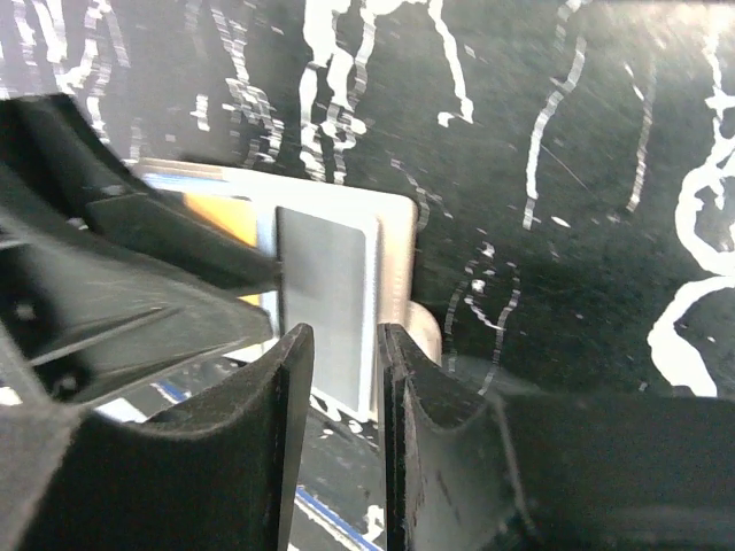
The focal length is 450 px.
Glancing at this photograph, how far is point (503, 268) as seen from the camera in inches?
6.00

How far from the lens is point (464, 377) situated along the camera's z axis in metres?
0.176

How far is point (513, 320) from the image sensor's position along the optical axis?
156mm

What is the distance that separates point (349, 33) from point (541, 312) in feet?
0.380

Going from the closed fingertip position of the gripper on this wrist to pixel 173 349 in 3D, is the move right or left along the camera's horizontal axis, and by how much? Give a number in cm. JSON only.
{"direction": "left", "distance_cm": 6.2}

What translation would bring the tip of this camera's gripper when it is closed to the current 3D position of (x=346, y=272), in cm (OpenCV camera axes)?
(-0.1, -2.0, 2.9)

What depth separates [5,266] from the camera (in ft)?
0.452

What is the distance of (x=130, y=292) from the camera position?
14.9 cm

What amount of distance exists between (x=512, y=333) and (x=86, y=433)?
0.145m

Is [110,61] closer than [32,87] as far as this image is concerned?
Yes

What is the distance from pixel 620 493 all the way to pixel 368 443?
20.8cm

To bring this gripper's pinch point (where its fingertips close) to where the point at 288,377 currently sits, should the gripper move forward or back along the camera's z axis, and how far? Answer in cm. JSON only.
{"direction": "back", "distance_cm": 5.2}

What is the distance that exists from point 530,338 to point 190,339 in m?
0.120

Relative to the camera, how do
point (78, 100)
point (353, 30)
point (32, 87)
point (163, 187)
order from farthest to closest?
point (32, 87)
point (78, 100)
point (163, 187)
point (353, 30)

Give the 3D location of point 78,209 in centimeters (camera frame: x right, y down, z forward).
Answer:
(-12.3, -3.0, 19.0)

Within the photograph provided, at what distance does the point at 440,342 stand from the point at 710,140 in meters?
0.105

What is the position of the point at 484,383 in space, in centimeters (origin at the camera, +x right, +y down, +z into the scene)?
(4.4, 4.0, 17.2)

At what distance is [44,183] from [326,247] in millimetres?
116

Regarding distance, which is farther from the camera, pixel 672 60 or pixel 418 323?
pixel 418 323

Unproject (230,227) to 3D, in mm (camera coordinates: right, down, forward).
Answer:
(-64, -24, 208)

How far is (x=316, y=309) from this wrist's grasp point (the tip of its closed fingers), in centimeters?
4.9

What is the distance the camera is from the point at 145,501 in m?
0.041

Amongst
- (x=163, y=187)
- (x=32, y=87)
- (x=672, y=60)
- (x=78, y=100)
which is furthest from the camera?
(x=32, y=87)

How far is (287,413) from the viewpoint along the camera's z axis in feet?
0.316

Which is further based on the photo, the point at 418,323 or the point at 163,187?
the point at 163,187

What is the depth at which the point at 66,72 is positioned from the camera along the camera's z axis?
10.63 inches

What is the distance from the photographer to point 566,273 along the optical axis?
141mm
